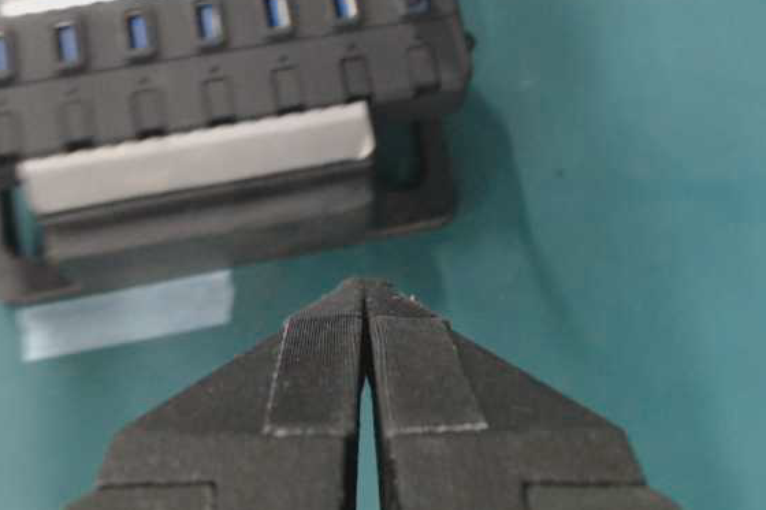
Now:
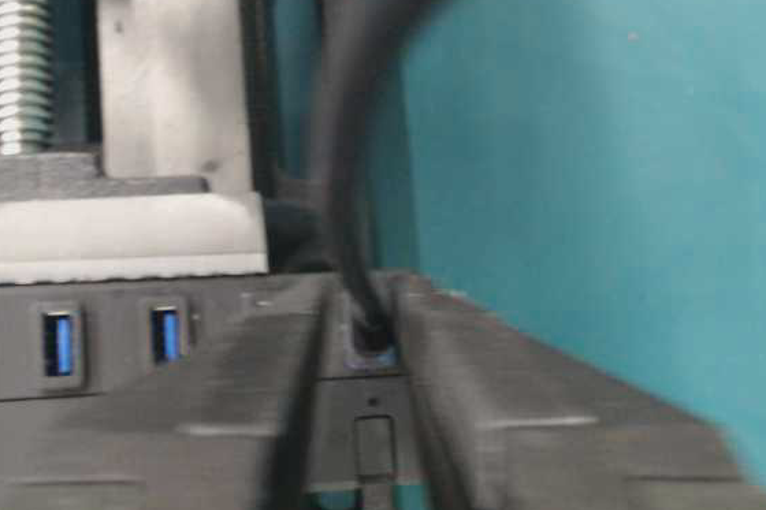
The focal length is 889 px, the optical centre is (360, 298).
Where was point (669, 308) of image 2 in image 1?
[644, 10]
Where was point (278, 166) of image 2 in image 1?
out of view
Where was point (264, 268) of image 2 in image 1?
out of view
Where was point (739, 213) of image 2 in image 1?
out of view
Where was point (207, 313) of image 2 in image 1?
out of view
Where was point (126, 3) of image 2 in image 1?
out of view
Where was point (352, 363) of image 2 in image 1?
[401, 12]
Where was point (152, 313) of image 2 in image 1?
out of view
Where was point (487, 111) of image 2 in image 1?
out of view
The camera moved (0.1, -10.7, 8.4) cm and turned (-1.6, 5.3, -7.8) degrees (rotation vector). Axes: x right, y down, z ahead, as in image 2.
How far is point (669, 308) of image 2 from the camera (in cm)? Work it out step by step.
In image 1: (644, 10)
Lens distortion: small
Without the rotation = (644, 10) rotated by (1.6, -5.3, 7.8) degrees = (595, 26)
Parallax in y = 26 - 308 = -282 px
Pixels from centre = 26 - 298 = -272 px
Depth = (focal length × move down - pixels from centre × move ahead) / parallax = (889 × (-10.7) - (-272) × 8.4) / (-282) = (-9512.3 - (-2284.8)) / (-282) = -7227.5 / (-282) = 25.6 cm
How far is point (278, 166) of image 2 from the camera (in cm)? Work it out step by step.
In image 1: out of view, so can't triangulate
Estimated depth ≈ 23.8 cm
